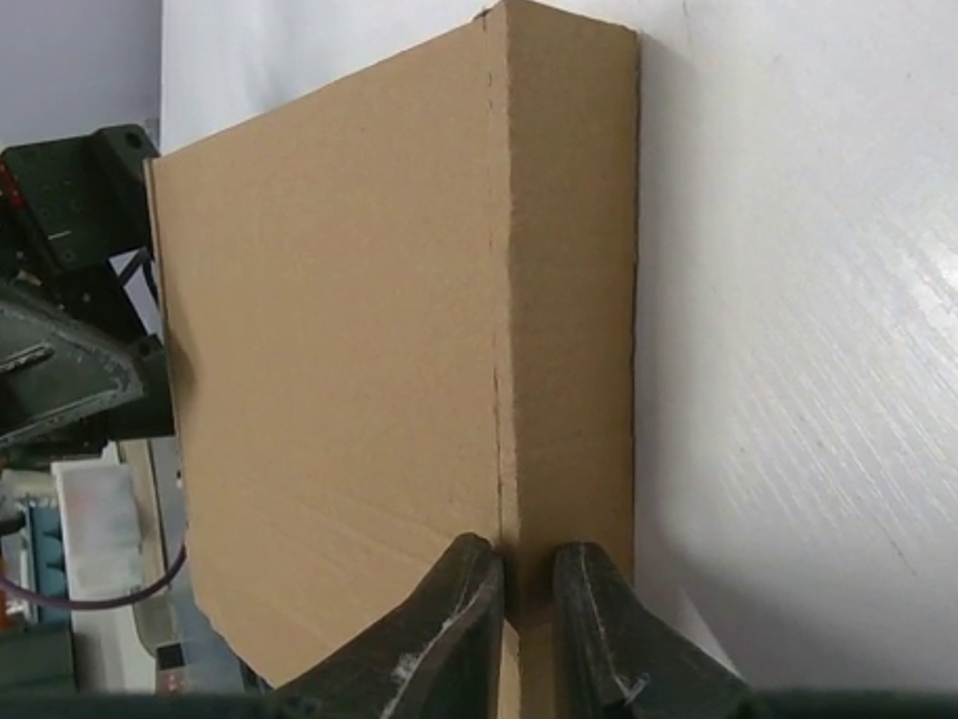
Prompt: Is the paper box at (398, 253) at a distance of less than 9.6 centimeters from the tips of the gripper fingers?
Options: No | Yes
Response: Yes

